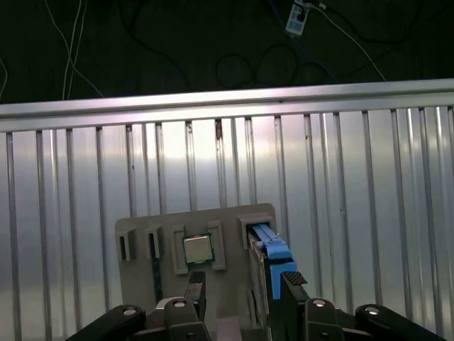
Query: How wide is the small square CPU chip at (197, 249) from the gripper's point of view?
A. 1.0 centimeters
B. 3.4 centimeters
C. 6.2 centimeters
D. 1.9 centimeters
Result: B
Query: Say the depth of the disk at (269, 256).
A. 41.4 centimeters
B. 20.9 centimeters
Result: B
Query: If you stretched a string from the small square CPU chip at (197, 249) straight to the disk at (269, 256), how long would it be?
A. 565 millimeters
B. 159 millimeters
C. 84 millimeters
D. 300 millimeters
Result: B
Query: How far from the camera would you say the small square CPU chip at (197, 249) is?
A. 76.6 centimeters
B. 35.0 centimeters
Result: B
